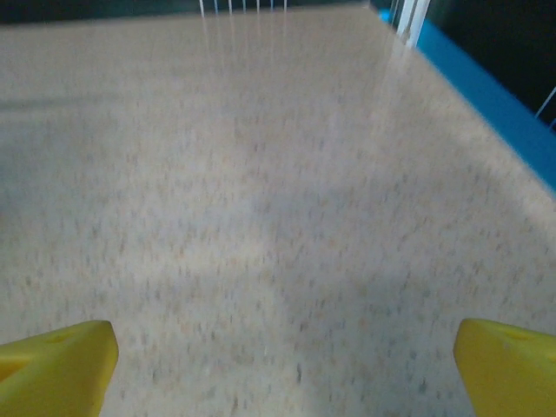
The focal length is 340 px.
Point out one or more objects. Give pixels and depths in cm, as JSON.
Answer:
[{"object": "blue side wall", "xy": [486, 104], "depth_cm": 34.4}]

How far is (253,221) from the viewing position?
0.22 m

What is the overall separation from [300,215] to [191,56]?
247 mm

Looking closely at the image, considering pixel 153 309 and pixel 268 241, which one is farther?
pixel 268 241

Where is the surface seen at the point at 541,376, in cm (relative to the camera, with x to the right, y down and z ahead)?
(5.0, 3.1, 6.4)

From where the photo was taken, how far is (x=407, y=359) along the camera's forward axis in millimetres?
168

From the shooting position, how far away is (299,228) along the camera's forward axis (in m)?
0.22

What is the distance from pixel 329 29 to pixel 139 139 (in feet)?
0.90

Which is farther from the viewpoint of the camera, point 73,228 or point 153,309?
point 73,228

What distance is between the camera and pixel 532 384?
6.6 centimetres

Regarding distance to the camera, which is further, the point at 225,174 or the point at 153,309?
the point at 225,174

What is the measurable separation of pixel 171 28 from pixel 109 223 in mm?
304

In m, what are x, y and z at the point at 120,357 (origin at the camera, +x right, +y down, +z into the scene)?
(-0.079, 0.072, 0.167)

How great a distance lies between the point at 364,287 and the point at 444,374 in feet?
0.18

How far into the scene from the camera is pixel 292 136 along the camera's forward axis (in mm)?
279

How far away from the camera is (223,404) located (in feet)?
0.51

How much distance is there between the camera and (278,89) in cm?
32.6

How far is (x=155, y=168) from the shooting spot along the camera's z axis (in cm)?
25.4
